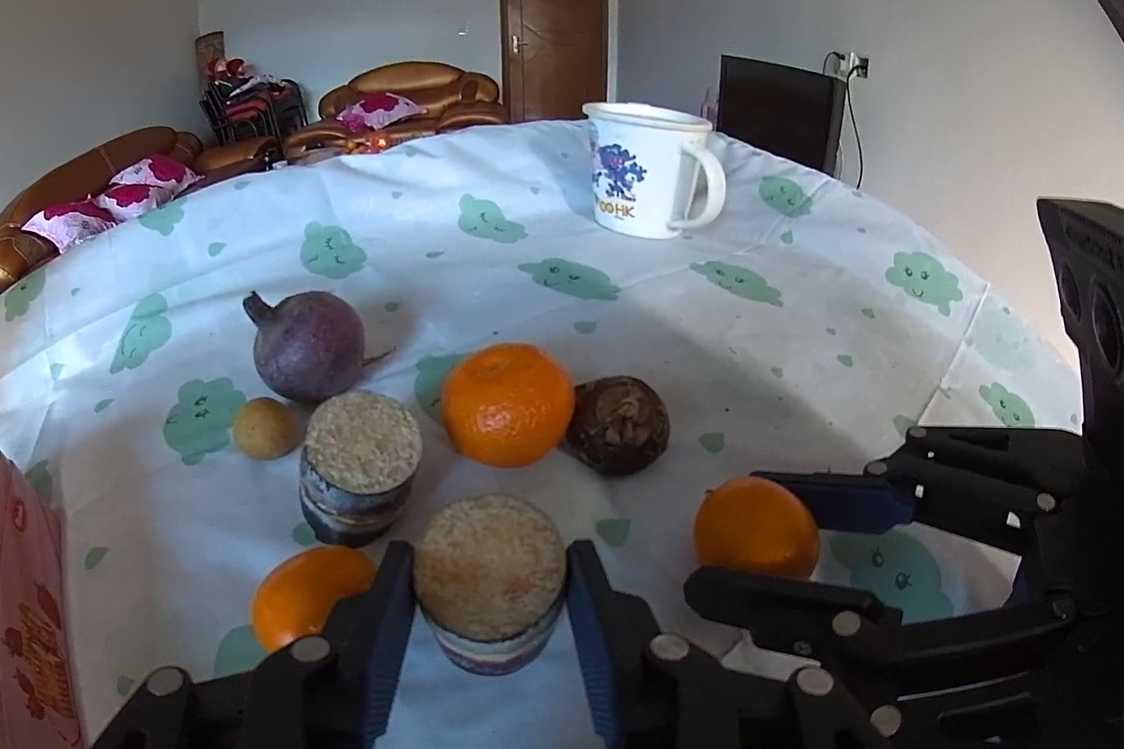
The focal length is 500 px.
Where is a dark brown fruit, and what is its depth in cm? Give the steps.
Position in the image: (619, 429)
Opposite edges: (573, 415), (668, 438)
Apparent size = sqrt((668 - 573)^2 + (438 - 415)^2) = 98 px
True size: about 3.6 cm
Distance from the camera = focal length * true size / apparent size = 500 * 3.6 / 98 = 18.4 cm
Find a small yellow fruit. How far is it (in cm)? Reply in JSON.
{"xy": [268, 433], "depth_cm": 18.1}
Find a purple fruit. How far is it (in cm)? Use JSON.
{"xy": [308, 353], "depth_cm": 19.0}
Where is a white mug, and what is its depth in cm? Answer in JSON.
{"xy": [650, 155], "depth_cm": 29.6}
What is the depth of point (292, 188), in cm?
32.5
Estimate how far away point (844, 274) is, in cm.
29.4
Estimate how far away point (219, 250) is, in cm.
30.5
